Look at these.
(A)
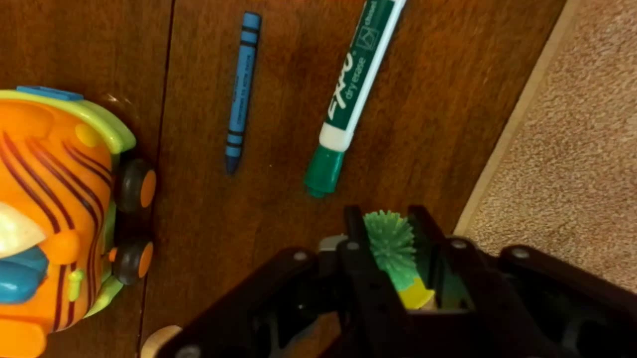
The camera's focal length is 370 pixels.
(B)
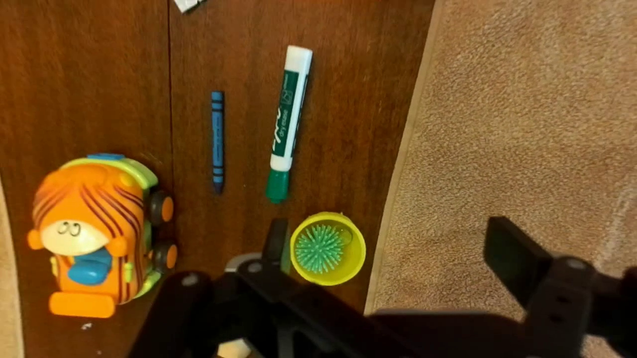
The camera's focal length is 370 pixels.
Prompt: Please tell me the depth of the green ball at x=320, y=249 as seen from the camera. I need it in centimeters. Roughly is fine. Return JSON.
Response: {"answer_cm": 31}

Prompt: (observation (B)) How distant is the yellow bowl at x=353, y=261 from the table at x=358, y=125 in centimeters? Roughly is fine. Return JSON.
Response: {"answer_cm": 11}

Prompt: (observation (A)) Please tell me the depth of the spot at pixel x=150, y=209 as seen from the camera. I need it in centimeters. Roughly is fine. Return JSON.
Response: {"answer_cm": 21}

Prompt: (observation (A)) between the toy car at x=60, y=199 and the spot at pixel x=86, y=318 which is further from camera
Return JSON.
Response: {"answer": "spot at pixel x=86, y=318"}

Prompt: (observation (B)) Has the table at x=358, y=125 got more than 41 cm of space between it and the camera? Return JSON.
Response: {"answer": false}

